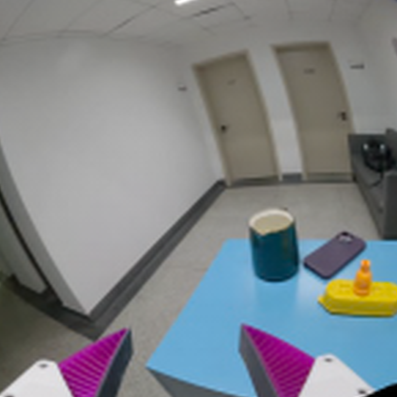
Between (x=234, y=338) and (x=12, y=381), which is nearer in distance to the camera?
(x=234, y=338)

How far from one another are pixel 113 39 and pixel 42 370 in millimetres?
2950

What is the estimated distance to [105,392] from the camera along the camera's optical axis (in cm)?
7.4

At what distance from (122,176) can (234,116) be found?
220.5cm

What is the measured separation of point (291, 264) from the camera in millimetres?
430

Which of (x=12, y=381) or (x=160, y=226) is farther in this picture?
(x=160, y=226)

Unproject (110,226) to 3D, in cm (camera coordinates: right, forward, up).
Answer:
(-72.9, 190.3, -21.4)

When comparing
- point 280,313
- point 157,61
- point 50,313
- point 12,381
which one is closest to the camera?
point 280,313

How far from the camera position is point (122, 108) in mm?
2186

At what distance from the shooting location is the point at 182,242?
2476mm

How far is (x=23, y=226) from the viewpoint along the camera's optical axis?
1.413m

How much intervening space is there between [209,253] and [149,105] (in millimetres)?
1765

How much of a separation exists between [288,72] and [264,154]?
1386 mm

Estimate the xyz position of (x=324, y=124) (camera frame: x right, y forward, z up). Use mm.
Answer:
(1834, 3023, 1143)

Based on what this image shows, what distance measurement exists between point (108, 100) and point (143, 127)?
53.5cm

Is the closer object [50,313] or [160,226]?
[50,313]

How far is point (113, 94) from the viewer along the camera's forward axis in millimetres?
2099

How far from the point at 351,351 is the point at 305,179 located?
10.801 ft

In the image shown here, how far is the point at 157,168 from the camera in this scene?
2.573 m

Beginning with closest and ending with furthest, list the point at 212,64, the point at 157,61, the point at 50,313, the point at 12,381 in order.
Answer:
1. the point at 12,381
2. the point at 50,313
3. the point at 157,61
4. the point at 212,64

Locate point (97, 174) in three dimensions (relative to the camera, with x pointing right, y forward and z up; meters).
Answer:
(-0.825, 1.855, 0.227)

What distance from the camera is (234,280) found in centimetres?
48.0

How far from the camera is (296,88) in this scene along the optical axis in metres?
3.004
